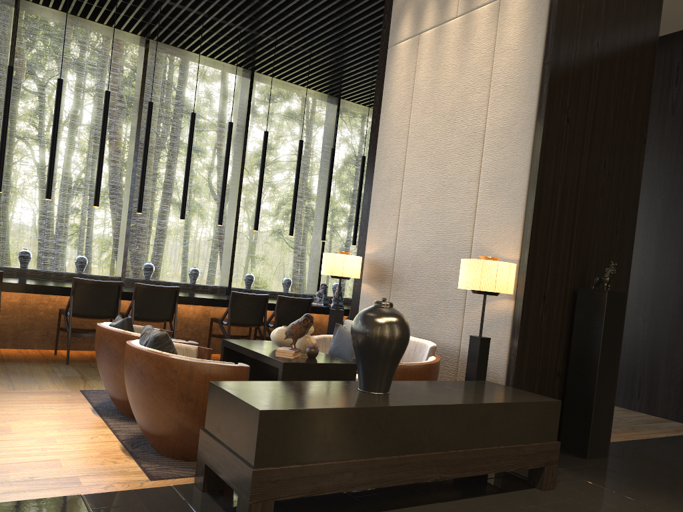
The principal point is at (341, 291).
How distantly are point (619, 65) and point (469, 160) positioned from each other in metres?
1.31

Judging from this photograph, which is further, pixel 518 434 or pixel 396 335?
pixel 518 434

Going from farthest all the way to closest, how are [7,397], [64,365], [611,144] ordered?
[64,365] > [611,144] > [7,397]

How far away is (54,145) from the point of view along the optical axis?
6157 millimetres

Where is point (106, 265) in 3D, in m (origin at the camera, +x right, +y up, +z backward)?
(-7.95, 0.86, -19.96)

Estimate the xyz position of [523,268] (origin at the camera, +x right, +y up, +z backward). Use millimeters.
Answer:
(1280, 160, -4159)

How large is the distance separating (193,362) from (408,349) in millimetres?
2069

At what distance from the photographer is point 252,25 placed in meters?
7.50

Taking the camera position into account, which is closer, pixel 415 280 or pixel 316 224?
pixel 415 280

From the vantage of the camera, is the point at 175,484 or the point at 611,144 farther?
the point at 611,144

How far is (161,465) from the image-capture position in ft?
10.2

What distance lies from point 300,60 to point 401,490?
6470 millimetres

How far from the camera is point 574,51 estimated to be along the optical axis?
4219 millimetres

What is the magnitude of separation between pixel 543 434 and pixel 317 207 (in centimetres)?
653

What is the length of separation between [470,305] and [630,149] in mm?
1788

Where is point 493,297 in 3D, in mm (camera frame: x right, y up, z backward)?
(1126, -50, -4380)

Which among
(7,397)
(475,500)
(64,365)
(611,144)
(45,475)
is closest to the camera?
(45,475)

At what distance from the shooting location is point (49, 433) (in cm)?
346

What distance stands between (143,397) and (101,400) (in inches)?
55.4

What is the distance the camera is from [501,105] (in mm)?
4466

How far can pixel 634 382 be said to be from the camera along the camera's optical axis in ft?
21.4

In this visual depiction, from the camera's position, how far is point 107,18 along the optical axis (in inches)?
283

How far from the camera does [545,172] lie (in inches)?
163
